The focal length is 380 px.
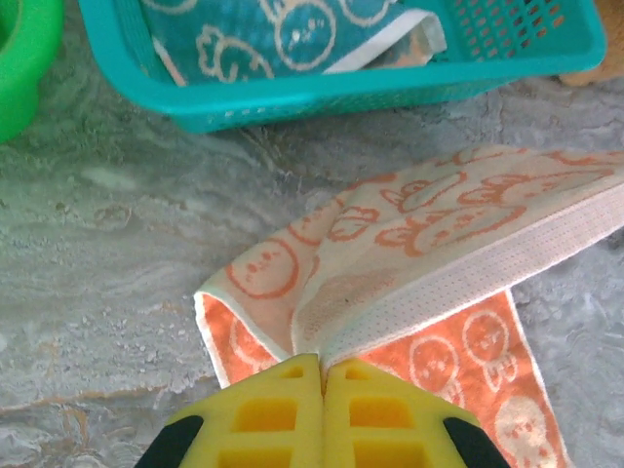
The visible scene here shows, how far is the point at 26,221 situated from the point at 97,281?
5.5 cm

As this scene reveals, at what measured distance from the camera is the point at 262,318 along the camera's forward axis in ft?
0.751

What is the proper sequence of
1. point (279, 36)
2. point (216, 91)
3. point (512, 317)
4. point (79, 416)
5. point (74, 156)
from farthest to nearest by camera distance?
1. point (512, 317)
2. point (279, 36)
3. point (74, 156)
4. point (79, 416)
5. point (216, 91)

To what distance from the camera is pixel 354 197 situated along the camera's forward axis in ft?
0.976

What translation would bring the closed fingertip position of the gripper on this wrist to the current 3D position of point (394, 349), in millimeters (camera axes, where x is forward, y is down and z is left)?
(197, 52, -57)

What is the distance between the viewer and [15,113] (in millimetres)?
200

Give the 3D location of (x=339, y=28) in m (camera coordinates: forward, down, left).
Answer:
(0.286, -0.155, -0.017)

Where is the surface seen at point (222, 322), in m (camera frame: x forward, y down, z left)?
(0.251, 0.058, 0.062)

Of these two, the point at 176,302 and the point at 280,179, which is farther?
the point at 280,179

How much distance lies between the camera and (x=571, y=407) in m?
0.341

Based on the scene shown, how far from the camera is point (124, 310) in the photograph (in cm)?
23.9

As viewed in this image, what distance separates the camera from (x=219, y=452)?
2.26 inches

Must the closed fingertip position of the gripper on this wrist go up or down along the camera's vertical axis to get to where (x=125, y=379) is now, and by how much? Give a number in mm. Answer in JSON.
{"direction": "down", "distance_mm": 54}

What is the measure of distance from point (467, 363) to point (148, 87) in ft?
0.974

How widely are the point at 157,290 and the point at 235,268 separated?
5.2 cm

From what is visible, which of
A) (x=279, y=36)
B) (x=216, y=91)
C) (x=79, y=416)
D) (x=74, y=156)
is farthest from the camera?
(x=279, y=36)

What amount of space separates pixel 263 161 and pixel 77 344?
172 mm

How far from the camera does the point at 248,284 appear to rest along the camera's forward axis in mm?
245

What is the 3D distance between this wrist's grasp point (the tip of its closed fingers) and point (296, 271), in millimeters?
165

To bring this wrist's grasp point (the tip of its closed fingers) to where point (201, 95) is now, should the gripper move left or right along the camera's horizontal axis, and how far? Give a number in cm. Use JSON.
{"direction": "left", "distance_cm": 5.4}

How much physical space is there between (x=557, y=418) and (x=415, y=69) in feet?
1.055

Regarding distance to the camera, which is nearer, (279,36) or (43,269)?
(43,269)

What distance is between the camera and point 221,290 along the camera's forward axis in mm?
238

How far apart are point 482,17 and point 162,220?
0.337m

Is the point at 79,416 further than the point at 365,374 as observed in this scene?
Yes

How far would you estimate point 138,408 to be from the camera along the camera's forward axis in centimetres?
23.1

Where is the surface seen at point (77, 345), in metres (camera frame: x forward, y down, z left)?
(0.227, 0.067, 0.143)
